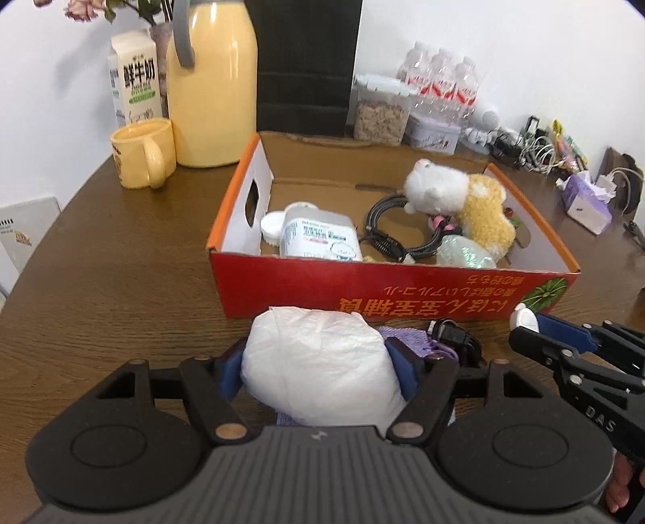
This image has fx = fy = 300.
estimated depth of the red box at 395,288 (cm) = 20.8
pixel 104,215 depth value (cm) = 31.8
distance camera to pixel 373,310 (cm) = 22.8
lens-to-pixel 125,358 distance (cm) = 19.4
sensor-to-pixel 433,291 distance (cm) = 21.3
